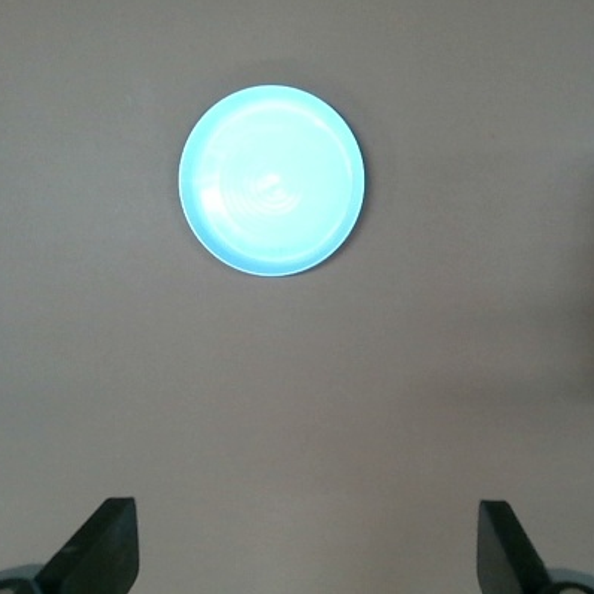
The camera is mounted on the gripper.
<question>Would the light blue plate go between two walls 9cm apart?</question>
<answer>no</answer>
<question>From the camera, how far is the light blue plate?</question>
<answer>I'd say 58.0cm.</answer>
